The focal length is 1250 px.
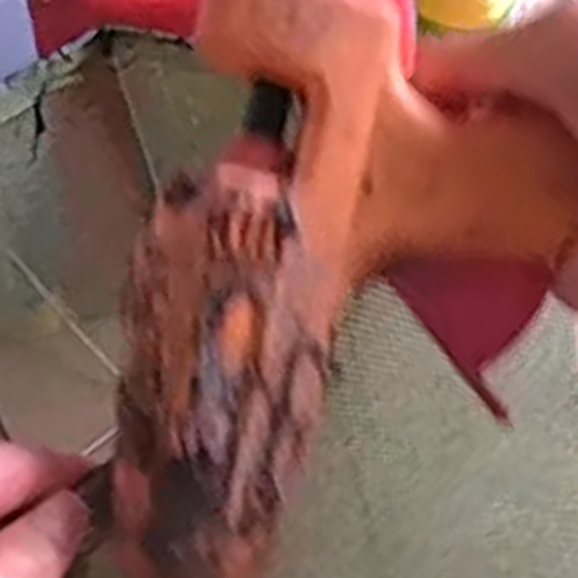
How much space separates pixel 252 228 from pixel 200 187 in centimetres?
1.7

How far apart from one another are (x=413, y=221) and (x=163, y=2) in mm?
502

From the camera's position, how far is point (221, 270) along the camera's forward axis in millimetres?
306

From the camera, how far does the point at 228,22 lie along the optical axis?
12.31 inches

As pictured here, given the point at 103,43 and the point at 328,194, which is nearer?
the point at 328,194

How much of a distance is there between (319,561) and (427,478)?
0.181 ft

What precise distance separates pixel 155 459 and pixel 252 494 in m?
0.025

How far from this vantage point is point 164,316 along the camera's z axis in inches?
12.15

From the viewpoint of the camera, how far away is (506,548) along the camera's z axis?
49.7cm

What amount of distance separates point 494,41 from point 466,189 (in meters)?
0.038

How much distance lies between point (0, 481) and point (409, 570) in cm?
20.0

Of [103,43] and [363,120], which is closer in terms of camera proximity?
[363,120]

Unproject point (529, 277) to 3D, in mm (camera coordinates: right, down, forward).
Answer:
(63, -3, 330)

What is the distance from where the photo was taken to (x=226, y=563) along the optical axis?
0.309 meters

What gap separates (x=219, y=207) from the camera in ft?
1.007

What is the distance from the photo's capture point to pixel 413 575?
1.507 ft

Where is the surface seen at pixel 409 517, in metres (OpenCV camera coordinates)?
(0.043, 0.081, 0.446)

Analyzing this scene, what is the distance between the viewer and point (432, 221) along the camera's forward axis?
322 millimetres

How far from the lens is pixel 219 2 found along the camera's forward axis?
1.027ft

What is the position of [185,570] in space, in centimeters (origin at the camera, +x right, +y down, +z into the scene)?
(-2.6, 6.9, 30.9)
